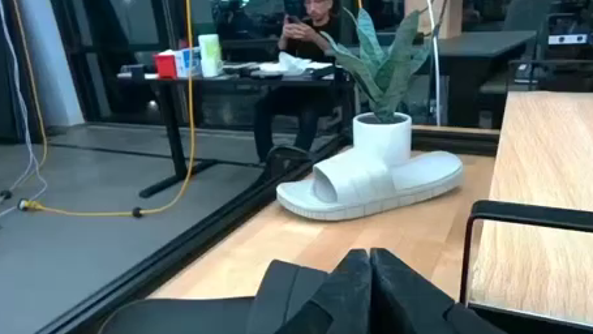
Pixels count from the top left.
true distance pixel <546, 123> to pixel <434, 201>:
9.2 in.
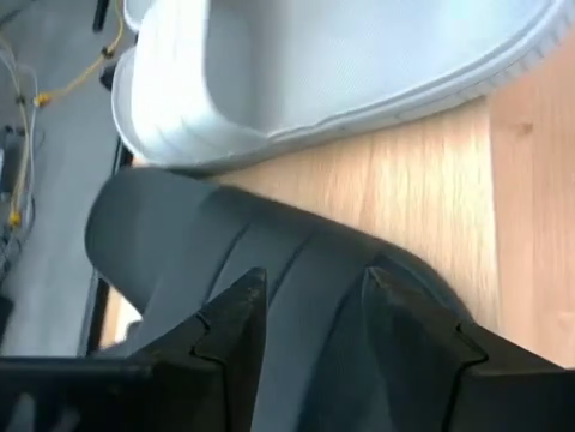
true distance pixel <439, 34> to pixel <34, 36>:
165.5 in.
